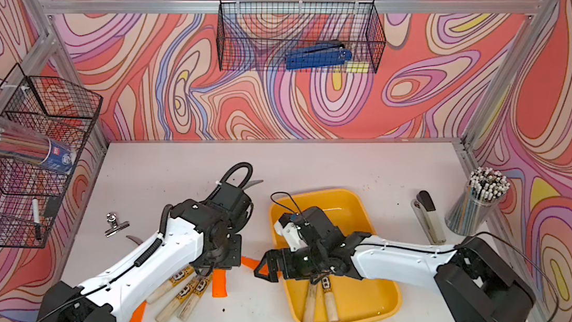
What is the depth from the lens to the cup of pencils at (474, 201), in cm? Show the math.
Opposite edges: (451, 232), (498, 170)
Actual size ≈ 20.2 cm
Size in pixels = √((498 - 451)² + (232 - 170)²) = 78 px
Focal length ≈ 380 px
Distance from the camera = focal length × actual size / size in pixels = 380 × 20.2 / 78 = 98.4 cm
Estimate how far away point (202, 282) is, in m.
0.906
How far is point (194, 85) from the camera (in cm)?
111.0
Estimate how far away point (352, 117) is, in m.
1.209
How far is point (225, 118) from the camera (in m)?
1.196
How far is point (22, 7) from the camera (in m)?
0.870
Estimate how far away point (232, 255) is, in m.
0.758
